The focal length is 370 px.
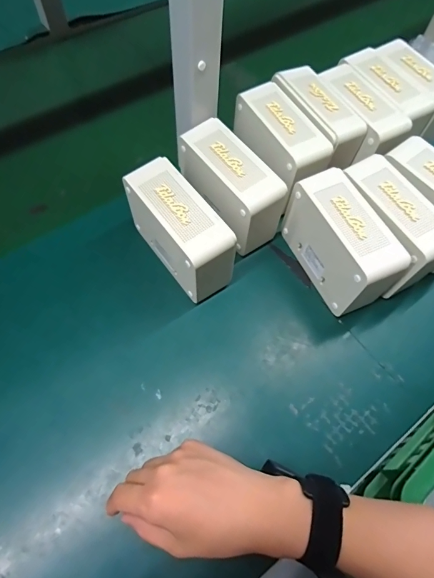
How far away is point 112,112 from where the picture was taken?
23.99 inches

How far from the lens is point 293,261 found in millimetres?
475

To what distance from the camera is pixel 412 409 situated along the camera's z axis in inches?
15.59

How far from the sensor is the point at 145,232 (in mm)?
447

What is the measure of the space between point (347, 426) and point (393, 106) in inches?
15.34

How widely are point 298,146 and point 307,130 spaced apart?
0.024m

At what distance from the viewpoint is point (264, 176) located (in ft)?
1.307

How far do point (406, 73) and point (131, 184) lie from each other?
1.307 feet

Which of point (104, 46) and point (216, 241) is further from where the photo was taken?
point (104, 46)

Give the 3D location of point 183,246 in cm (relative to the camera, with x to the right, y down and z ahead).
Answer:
(-3.2, -4.2, 35.7)

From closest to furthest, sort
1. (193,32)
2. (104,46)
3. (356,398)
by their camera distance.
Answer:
(193,32) < (356,398) < (104,46)

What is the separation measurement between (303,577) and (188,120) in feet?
1.795

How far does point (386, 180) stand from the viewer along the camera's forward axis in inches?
15.86

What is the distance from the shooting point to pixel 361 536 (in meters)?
0.251

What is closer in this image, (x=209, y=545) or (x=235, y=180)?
(x=209, y=545)

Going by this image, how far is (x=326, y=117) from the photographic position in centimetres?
44.1

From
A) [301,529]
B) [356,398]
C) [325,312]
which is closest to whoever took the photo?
[301,529]

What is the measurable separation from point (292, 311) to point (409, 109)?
0.970 ft

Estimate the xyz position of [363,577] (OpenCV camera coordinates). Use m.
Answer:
(0.096, 0.188, 0.243)

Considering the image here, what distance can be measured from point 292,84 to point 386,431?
0.427 metres

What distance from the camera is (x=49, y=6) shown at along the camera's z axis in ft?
2.034

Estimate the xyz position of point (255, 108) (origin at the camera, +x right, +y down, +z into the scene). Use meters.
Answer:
(0.047, -0.221, 0.446)

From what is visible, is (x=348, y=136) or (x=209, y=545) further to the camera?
(x=348, y=136)
